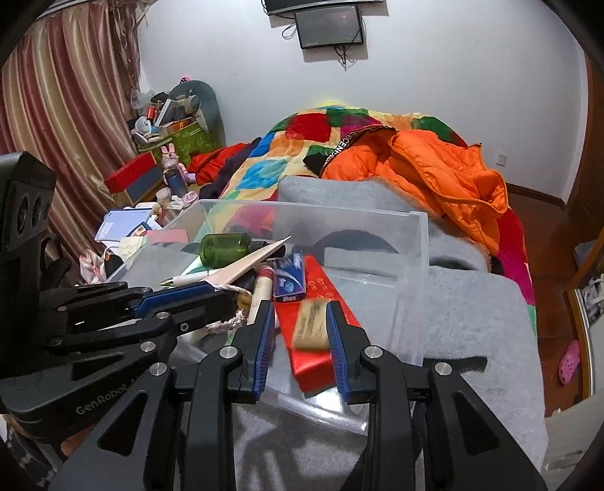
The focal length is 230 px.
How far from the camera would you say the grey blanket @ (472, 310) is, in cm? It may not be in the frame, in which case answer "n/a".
16.3 centimetres.
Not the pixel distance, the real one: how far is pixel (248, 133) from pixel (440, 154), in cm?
169.0 centimetres.
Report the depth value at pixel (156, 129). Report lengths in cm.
142.6 centimetres.
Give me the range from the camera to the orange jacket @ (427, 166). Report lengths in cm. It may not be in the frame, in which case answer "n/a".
31.8 centimetres.
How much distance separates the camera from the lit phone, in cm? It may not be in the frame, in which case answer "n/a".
n/a
